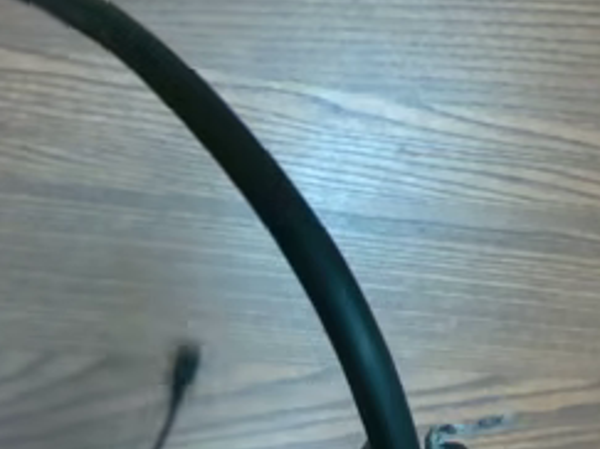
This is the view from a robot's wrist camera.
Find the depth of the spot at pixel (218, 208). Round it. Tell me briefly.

Looks like 47 cm.

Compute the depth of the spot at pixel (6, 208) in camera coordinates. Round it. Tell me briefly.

That's 46 cm.

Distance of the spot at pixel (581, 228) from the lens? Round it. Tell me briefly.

The depth is 50 cm.

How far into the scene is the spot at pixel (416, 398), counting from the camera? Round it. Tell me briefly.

It's roughly 48 cm from the lens.

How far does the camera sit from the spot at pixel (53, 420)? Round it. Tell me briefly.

Looks like 46 cm.

